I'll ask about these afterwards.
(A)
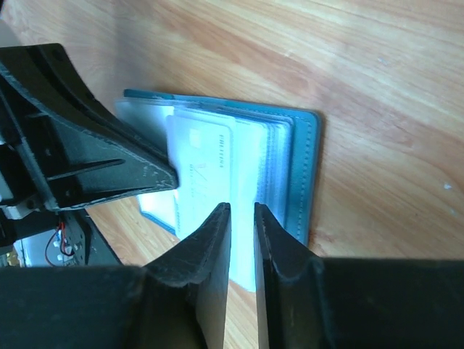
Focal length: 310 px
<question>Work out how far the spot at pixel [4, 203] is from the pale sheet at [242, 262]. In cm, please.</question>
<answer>approx. 14.9 centimeters</answer>
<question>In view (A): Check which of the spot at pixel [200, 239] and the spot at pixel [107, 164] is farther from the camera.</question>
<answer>the spot at pixel [107, 164]</answer>
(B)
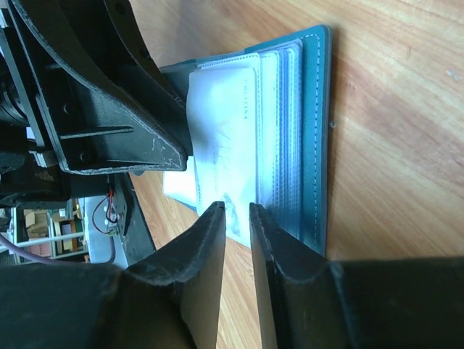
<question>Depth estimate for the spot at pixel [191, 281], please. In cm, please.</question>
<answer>approx. 6.2 centimeters</answer>
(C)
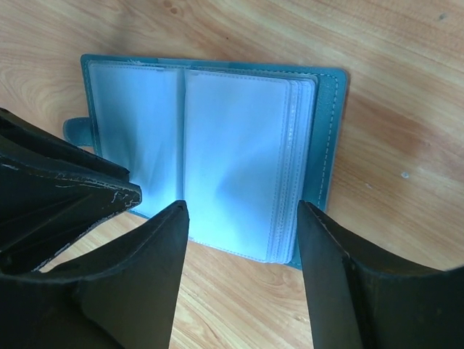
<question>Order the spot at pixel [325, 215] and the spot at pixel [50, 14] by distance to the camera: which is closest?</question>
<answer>the spot at pixel [325, 215]</answer>
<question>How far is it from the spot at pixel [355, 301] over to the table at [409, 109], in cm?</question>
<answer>approx. 9.5 centimeters</answer>
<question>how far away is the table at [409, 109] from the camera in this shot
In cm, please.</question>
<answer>approx. 12.9 centimeters</answer>
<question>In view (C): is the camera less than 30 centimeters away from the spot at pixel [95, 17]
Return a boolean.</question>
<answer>true</answer>
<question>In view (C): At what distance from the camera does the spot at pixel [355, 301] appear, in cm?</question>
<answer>approx. 6.9 centimeters</answer>
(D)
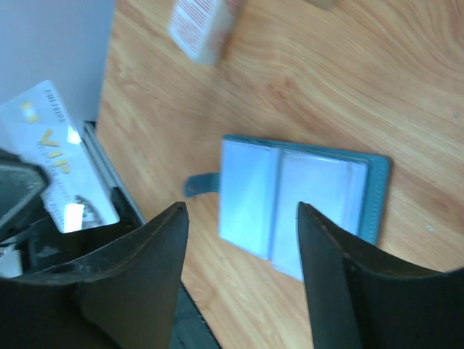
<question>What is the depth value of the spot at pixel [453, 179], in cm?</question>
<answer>approx. 16.5 centimeters</answer>
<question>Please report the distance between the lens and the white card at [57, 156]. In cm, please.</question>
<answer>approx. 17.8 centimeters</answer>
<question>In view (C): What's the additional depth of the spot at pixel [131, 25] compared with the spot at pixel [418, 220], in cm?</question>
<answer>approx. 4.2 centimeters</answer>
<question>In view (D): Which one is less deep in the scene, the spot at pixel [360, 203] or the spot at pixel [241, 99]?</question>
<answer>the spot at pixel [360, 203]</answer>
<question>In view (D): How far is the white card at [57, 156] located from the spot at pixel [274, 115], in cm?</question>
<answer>approx. 16.3 centimeters</answer>
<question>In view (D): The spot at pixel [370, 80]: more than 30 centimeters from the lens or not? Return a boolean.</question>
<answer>false</answer>
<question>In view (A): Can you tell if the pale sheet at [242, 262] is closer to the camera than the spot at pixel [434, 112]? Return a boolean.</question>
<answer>false</answer>
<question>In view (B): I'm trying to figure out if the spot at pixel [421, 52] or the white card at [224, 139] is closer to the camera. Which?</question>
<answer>the spot at pixel [421, 52]</answer>
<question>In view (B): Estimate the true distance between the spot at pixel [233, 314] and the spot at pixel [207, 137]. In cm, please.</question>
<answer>approx. 12.1 centimeters</answer>
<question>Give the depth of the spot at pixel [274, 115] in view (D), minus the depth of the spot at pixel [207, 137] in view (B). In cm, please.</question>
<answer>9.6 centimeters</answer>
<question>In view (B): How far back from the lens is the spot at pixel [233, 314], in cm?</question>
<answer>approx. 20.9 centimeters</answer>
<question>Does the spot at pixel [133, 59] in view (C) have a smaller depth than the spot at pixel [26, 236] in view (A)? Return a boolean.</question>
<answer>true</answer>
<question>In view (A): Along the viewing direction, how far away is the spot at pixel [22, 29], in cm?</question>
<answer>approx. 42.5 centimeters</answer>
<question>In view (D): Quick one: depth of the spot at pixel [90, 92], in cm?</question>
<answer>approx. 63.9 centimeters</answer>
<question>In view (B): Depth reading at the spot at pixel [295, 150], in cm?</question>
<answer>approx. 12.6 centimeters</answer>
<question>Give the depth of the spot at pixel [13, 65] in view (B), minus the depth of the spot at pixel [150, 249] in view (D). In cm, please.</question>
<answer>8.5 centimeters</answer>
